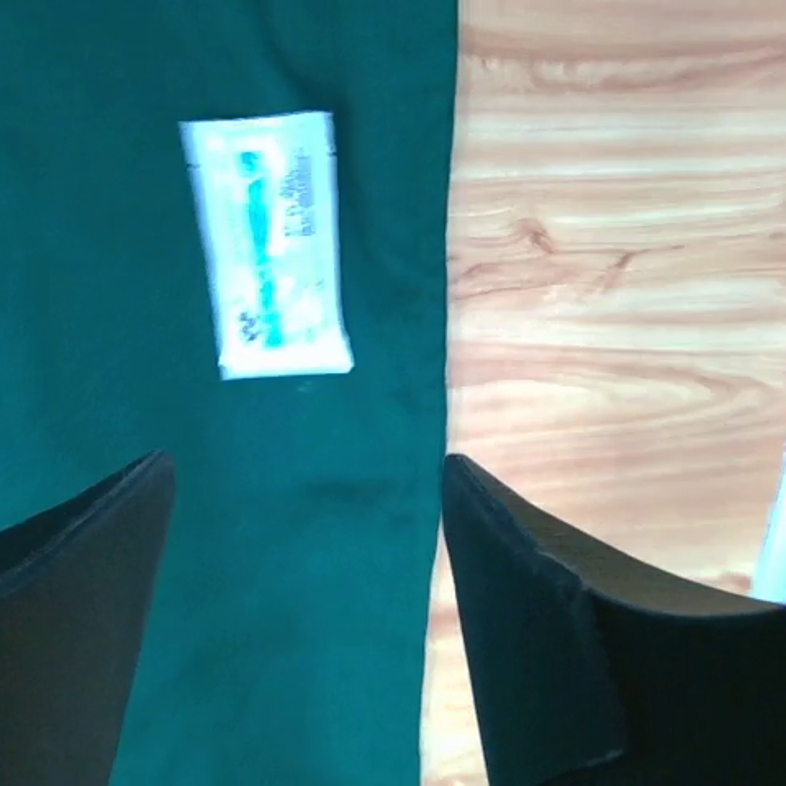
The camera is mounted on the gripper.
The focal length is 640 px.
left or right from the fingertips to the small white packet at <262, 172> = left
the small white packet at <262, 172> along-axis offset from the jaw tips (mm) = 122
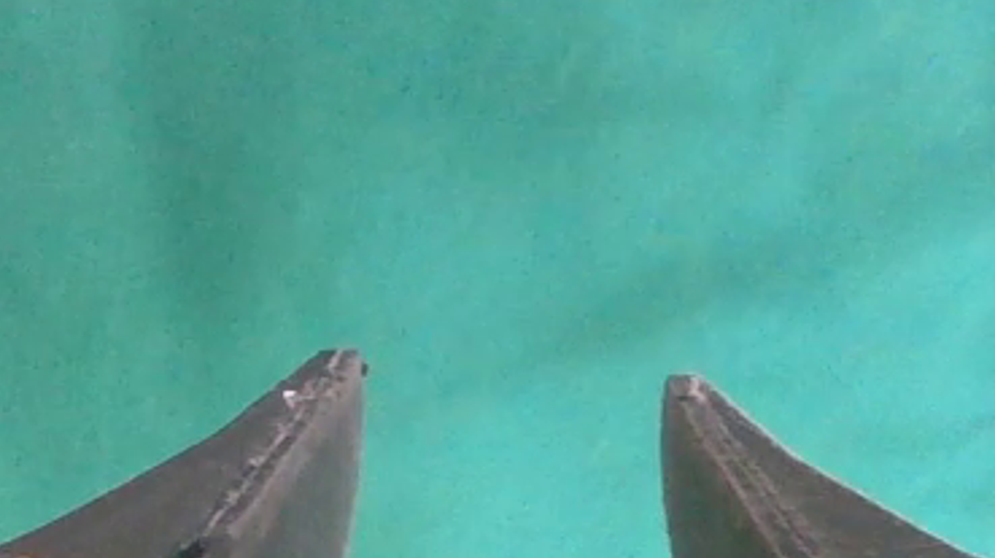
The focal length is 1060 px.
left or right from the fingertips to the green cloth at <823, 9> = right
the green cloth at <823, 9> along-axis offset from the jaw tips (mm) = 161
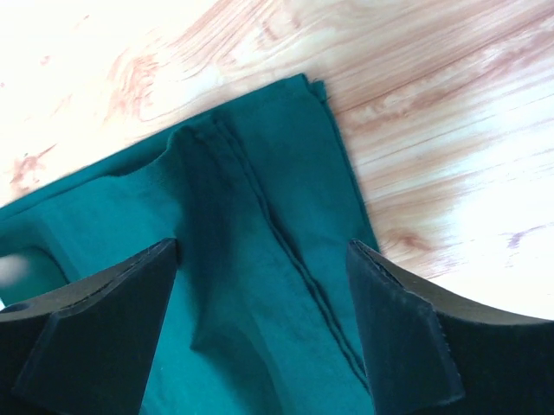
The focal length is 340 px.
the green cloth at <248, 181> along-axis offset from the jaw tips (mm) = 36
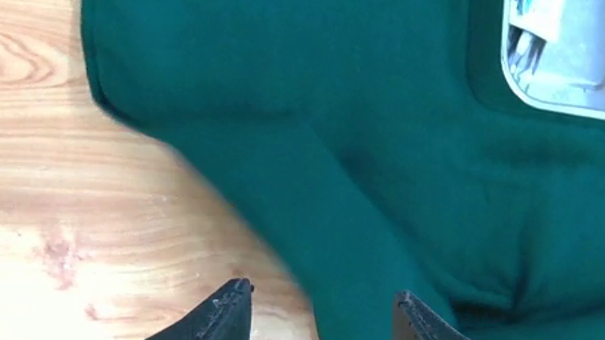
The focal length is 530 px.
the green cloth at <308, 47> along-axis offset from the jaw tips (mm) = 194
